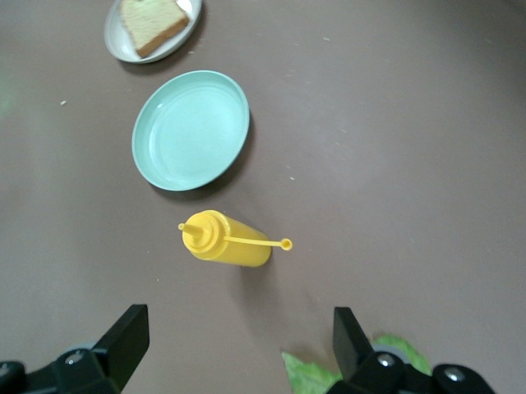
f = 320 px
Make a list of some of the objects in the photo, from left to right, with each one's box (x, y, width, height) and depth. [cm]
1. white plate: [104, 0, 98, 63], 59.3 cm
2. bread slice: [119, 0, 70, 57], 57.2 cm
3. turquoise plate: [132, 71, 118, 120], 50.2 cm
4. yellow squeeze bottle: [178, 210, 115, 57], 28.3 cm
5. green lettuce leaf: [282, 352, 60, 42], 36.0 cm

